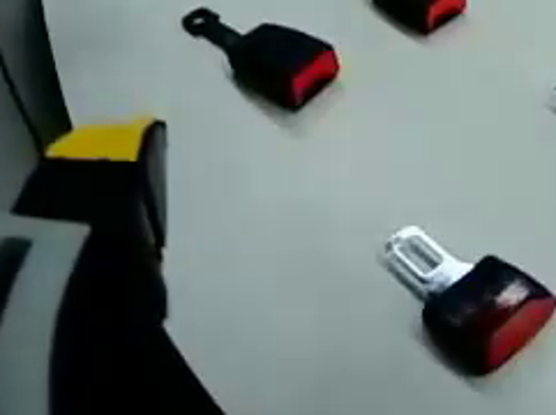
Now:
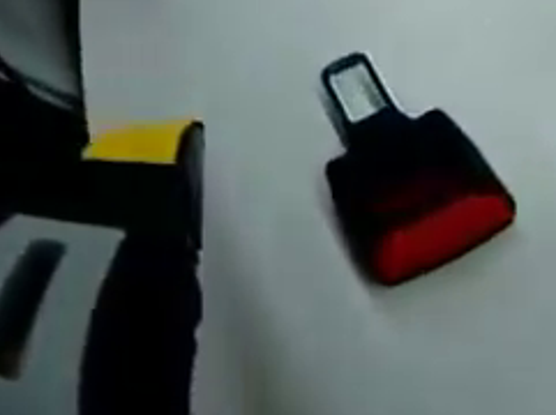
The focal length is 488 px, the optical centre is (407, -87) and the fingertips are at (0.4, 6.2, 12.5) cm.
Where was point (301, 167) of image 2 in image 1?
[396, 323]
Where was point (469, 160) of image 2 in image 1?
[522, 280]
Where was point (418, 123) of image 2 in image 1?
[483, 266]
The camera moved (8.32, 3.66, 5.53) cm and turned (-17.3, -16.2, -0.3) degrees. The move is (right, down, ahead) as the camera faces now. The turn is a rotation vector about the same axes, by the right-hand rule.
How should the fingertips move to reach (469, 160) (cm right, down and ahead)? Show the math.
In image 1: (522, 280)
Lens distortion: too large to triangulate
Depth ~ 13.2 cm
Right of the camera ~ 1.9 cm
Down from the camera ~ 7.4 cm
Offset = (right, down, depth) - fingertips = (1.9, 7.4, 13.2) - (0.4, 6.2, 12.5) = (1.5, 1.2, 0.7) cm
Is that point where the fingertips would close? maybe
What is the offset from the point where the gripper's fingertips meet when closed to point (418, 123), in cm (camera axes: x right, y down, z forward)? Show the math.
In image 1: (483, 266)
Lens distortion: noticeable, but triangulation still works here
Without the rotation = (483, 266) rotated by (17.3, 16.2, 0.3) degrees = (610, 95)
Disparity in x = 610 - 418 = 192 px
Pixels from centre = 610 - 407 = 203 px
Depth = (focal length * move right - pixels from centre * move ahead) / disparity = (488 * 8.32 - 203 * 5.53) / 192 = (4060.16 - 1122.59) / 192 = 2937.57 / 192 = 15.3 cm
Right of the camera ~ 0.4 cm
Down from the camera ~ 7.1 cm
Offset = (right, down, depth) - fingertips = (0.4, 7.1, 15.3) - (0.4, 6.2, 12.5) = (0.0, 0.9, 2.8) cm
Is that point where the fingertips would close? no
